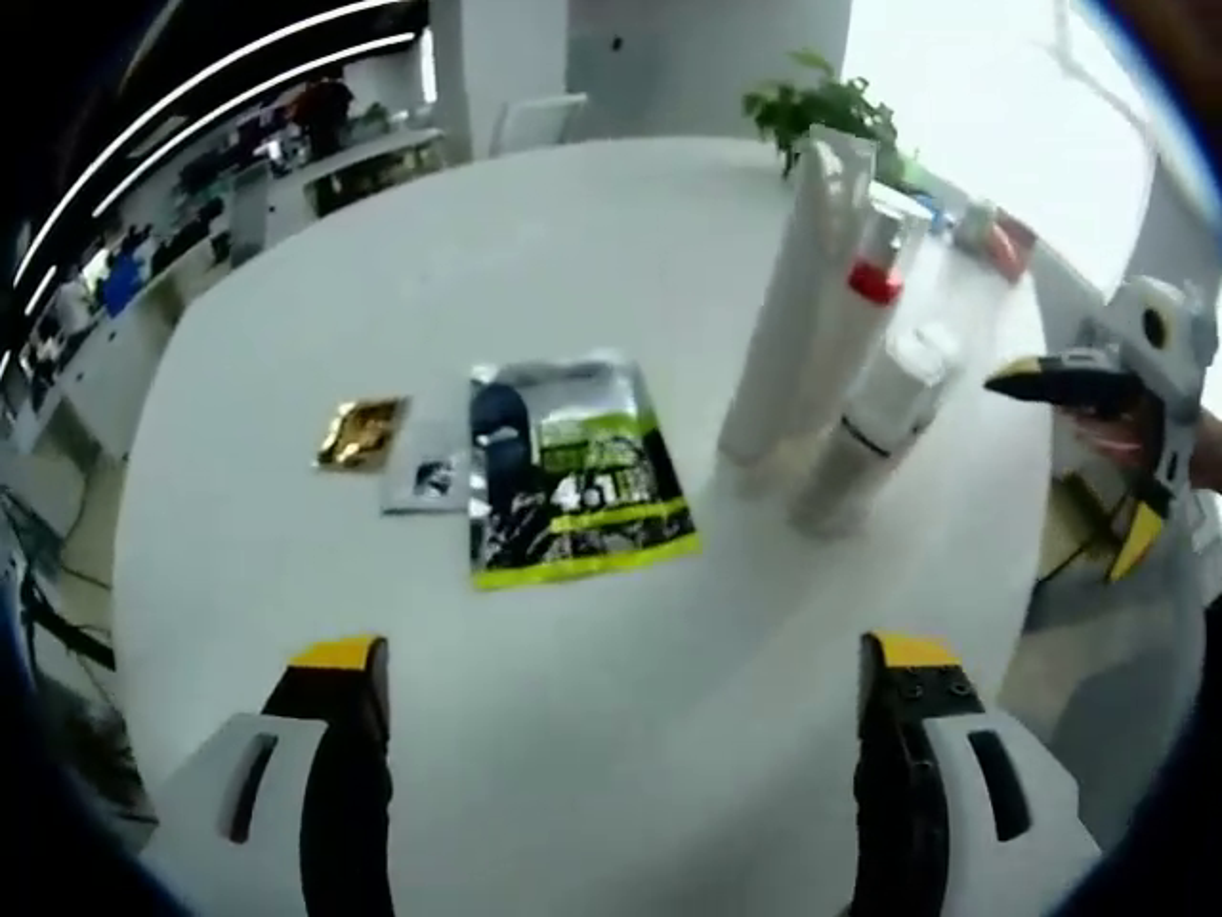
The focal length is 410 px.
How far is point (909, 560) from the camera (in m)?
0.201
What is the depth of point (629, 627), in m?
0.183
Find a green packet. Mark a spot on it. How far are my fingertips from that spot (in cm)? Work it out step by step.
Where the fingertips would meet: pixel (612, 613), depth ≈ 12.4 cm
Green packet: pixel (575, 482), depth ≈ 22.8 cm
Forward = object depth - fingertip depth = 22.8 - 12.4 = 10.4 cm
Right of the fingertips ≈ -2.3 cm
Down from the fingertips ≈ -3.6 cm
Total distance = sqrt(forward^2 + right^2 + down^2) = sqrt(10.4^2 + (-2.3)^2 + (-3.6)^2) = 11.2 cm
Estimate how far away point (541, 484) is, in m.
0.226
